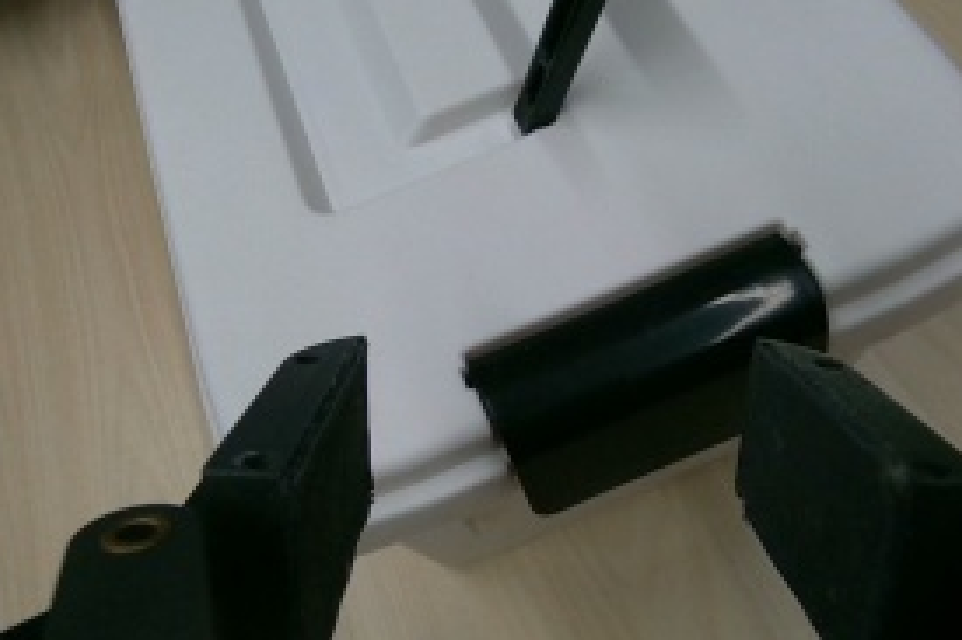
camera depth of the black latch at [613, 393] - 0.145 m
real length of the black latch at [613, 393] - 0.067 m
required jaw opening for the black latch at [613, 393] - 0.036 m
